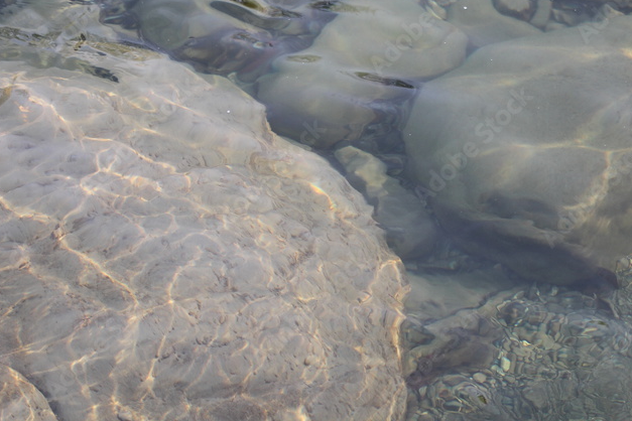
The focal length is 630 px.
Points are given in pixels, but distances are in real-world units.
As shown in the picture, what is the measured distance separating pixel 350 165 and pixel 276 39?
1306 millimetres

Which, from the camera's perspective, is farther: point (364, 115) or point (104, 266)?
point (364, 115)

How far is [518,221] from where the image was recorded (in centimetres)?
445

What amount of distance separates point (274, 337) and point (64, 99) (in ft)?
7.24

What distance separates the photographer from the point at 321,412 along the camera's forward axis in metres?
3.73

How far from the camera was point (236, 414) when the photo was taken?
143 inches

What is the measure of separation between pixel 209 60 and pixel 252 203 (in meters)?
1.70

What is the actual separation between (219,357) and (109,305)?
2.26 ft

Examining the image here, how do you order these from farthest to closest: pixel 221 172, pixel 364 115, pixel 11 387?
pixel 364 115, pixel 221 172, pixel 11 387

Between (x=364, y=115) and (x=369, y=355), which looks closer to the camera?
(x=369, y=355)

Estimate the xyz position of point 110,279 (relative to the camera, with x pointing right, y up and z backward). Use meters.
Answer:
(-1.18, -0.39, -3.74)

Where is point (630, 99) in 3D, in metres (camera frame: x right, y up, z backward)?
(2.34, 0.83, -4.48)

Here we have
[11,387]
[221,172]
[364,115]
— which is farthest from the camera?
[364,115]

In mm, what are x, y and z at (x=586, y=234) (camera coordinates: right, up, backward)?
(1904, -167, -4313)

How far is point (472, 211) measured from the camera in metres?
4.64

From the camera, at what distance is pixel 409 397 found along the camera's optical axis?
4279mm

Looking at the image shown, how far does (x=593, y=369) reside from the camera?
414 cm

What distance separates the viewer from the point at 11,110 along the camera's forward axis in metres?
4.29

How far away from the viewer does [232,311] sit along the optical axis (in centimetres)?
373

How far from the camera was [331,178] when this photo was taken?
184 inches

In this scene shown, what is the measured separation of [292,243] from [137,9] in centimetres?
275

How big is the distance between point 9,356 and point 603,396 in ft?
11.8

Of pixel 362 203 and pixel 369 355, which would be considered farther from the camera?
pixel 362 203
